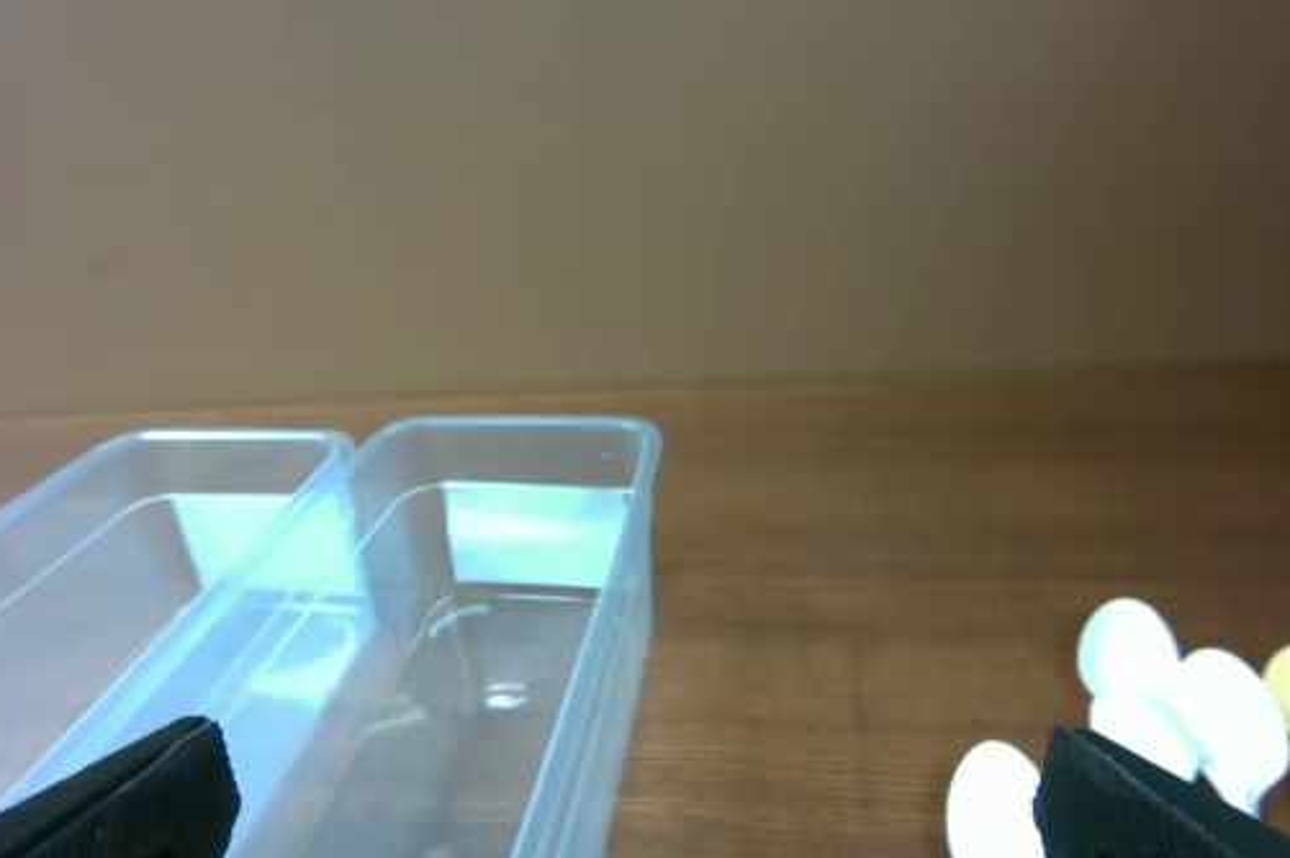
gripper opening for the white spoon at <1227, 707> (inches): 1.3
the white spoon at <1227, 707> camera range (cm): 31.1
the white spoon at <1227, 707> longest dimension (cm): 5.5
